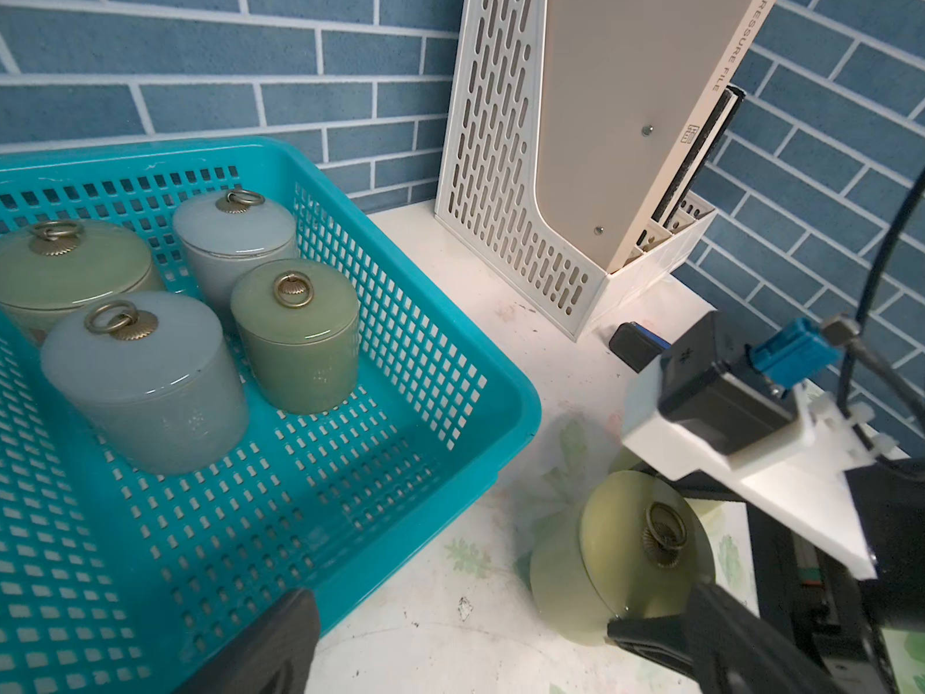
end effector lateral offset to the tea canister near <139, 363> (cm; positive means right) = -19.5
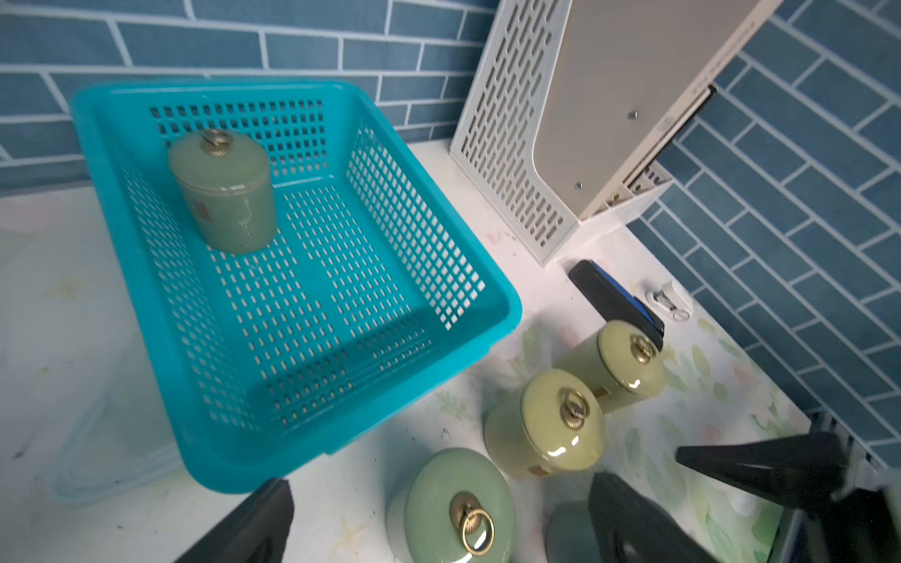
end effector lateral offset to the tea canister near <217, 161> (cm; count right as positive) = -20.3
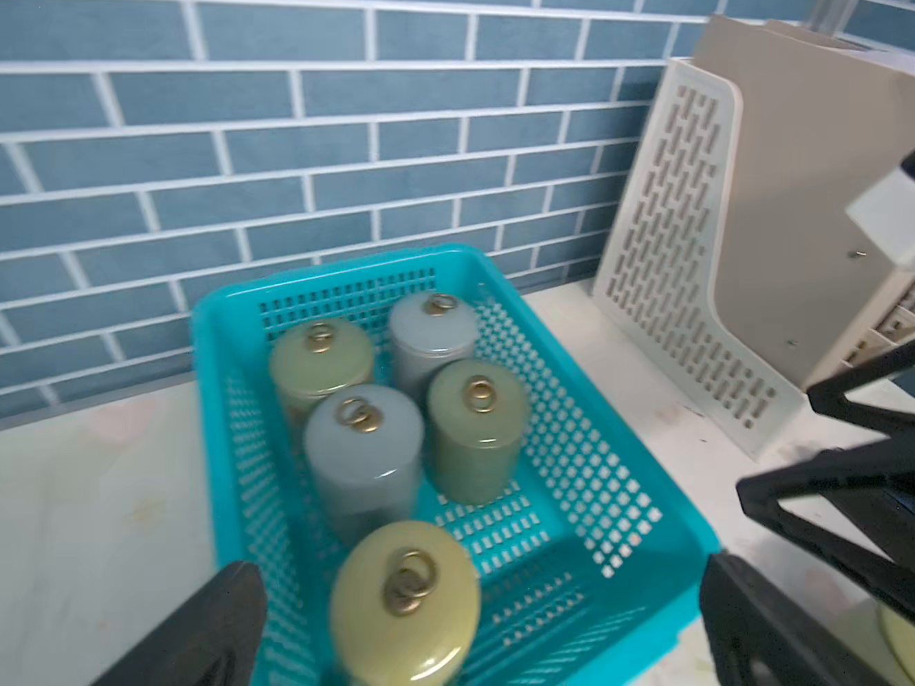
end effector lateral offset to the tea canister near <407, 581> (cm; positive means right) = -4.0
